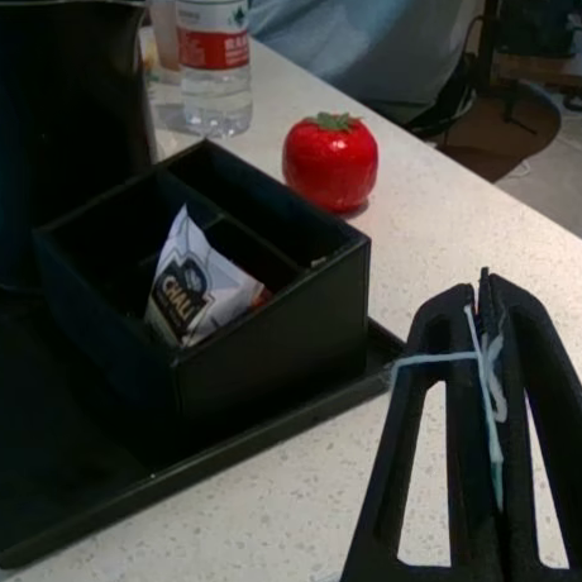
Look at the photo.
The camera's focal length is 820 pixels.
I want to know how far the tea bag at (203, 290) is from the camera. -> approx. 16.0 in
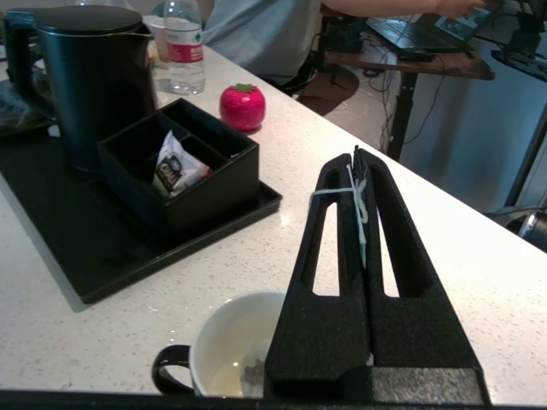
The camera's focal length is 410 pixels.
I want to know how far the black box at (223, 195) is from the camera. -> approx. 17.9 in
